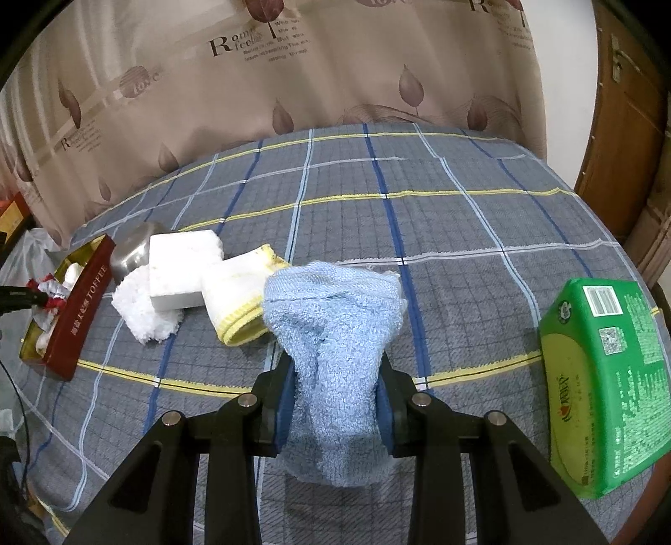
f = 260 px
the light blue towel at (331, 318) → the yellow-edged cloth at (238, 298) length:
9cm
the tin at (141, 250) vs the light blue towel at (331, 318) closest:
the light blue towel
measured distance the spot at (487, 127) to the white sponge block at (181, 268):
63cm
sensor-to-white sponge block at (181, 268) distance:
19cm
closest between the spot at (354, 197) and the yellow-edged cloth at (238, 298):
the yellow-edged cloth at (238, 298)
